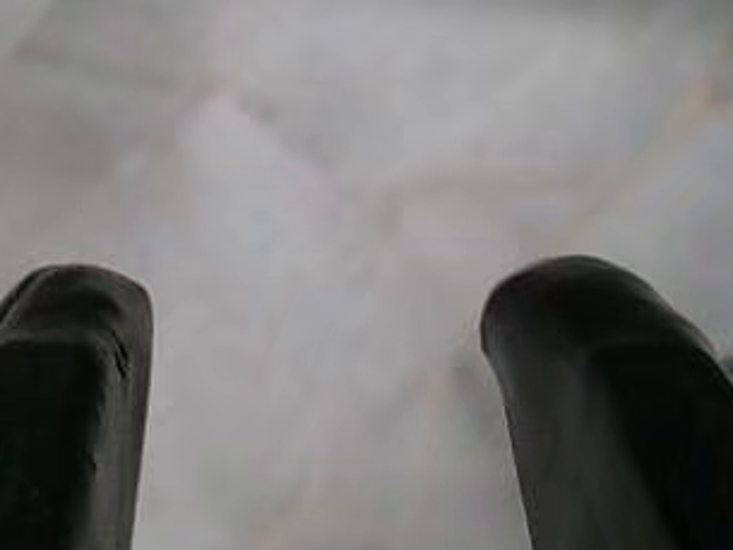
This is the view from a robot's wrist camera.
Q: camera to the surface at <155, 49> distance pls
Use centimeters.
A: around 68 cm
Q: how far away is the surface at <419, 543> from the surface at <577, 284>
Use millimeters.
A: around 580 mm
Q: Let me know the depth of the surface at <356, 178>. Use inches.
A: around 26 in
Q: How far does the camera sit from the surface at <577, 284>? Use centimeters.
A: around 10 cm
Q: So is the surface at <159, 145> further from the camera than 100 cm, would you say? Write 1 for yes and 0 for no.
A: 0
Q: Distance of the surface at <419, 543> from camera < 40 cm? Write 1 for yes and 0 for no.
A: 0
